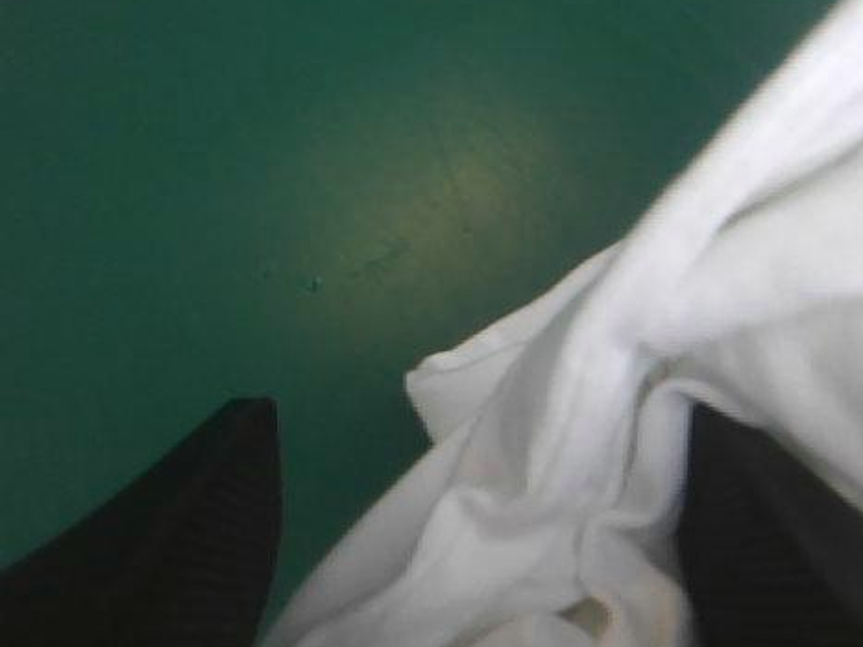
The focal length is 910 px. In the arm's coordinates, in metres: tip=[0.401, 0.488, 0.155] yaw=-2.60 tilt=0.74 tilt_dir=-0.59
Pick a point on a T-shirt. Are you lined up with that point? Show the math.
T-shirt: pixel (843, 235)
Going straight down, the gripper lands at: (481, 467)
Gap right in the picture ≈ 0.047 m
Gap up in the picture ≈ 0.026 m
Picture right, in the arm's axes = (cos(yaw), sin(yaw)) = (cos(-2.60), sin(-2.60)) = (-0.857, -0.516)
Picture up, in the arm's axes = (-sin(yaw), cos(yaw)) = (0.516, -0.857)
Move = gap right × picture right + gap up × picture up = 0.047 × (-0.857, -0.516) + 0.026 × (0.516, -0.857) = (-0.027, -0.047) m
Target = tip + move = (0.401, 0.488) + (-0.027, -0.047) = (0.374, 0.441) m
Length of the move = √((-0.027)² + (-0.047)²) = 0.054 m
Lined up (within 0.02 m)? 0.054 ≥ 0.02, so no
